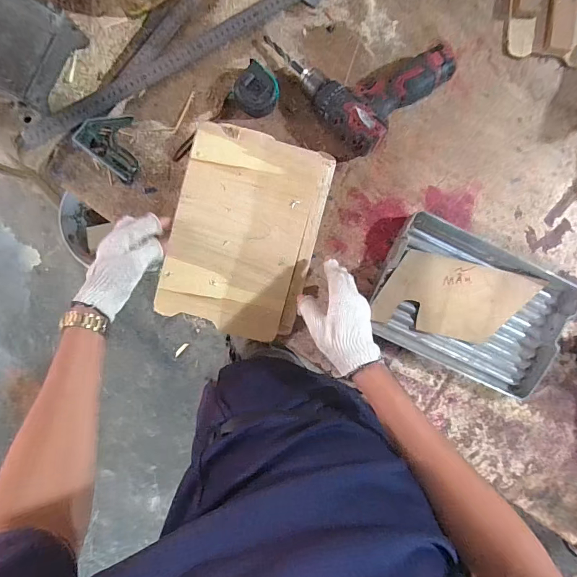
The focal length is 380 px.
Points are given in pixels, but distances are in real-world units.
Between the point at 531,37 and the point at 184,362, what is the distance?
4.026 feet

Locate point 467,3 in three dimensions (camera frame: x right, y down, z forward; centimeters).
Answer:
(27.6, -44.1, 58.1)

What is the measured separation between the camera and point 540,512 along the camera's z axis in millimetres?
618

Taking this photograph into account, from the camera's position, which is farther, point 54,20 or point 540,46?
point 540,46

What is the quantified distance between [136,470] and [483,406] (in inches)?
46.68

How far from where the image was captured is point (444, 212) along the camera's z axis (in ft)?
1.960

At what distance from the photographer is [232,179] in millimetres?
540

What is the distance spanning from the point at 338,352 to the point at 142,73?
0.489 m

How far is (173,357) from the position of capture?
1305 mm

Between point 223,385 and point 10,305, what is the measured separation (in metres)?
1.120

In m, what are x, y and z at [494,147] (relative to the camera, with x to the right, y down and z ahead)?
(0.326, -0.224, 0.594)

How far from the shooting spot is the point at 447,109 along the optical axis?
1.927 feet

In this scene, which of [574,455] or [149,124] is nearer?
[149,124]

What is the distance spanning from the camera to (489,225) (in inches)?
23.63

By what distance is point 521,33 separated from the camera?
580 mm

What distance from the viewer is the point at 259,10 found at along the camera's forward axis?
558mm

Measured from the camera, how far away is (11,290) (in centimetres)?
123.6

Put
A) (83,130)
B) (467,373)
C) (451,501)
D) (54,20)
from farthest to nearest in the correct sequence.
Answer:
(467,373)
(83,130)
(54,20)
(451,501)

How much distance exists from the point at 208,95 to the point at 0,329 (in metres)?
1.152

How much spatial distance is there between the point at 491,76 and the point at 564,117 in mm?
134

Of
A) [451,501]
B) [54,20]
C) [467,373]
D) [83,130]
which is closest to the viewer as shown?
[451,501]

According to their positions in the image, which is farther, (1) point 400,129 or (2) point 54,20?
(1) point 400,129

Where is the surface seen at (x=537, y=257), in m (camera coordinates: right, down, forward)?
(0.400, -0.049, 0.604)
